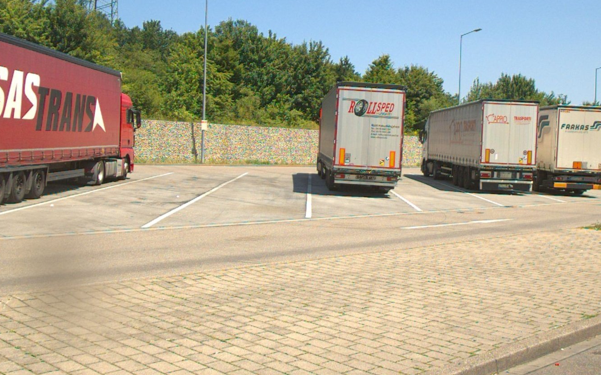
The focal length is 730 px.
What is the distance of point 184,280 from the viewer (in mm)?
8032

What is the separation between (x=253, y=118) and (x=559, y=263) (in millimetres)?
46733

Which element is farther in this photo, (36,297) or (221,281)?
(221,281)

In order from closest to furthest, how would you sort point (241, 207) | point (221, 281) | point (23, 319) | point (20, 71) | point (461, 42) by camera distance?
point (23, 319)
point (221, 281)
point (20, 71)
point (241, 207)
point (461, 42)

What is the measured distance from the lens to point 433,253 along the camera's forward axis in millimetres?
10735

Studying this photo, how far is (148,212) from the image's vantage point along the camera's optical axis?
18.5 m

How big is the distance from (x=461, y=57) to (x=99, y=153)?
49.5m

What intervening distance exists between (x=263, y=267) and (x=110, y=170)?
19608mm

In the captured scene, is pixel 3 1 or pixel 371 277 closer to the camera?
pixel 371 277

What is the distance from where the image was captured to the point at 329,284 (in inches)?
317

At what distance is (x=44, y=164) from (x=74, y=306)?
14.8m

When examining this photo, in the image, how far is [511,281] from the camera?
28.1 ft

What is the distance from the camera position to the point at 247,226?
1633 centimetres

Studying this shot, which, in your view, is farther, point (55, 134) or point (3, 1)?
point (3, 1)

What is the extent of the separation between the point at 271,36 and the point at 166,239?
47.8m

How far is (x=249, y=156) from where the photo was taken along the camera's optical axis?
2027 inches

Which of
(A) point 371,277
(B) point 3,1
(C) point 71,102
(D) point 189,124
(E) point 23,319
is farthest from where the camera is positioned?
(D) point 189,124

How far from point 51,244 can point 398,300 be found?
7.39 m

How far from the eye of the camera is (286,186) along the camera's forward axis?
30.5 metres

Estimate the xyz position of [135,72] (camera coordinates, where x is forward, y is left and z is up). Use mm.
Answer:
(49197, 11104, 7429)

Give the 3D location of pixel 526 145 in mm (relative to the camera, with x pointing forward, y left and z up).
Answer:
(31755, -9983, 1772)

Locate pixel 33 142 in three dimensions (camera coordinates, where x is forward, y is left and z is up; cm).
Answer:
(1965, 716, 115)

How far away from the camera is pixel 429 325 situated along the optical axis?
6366mm
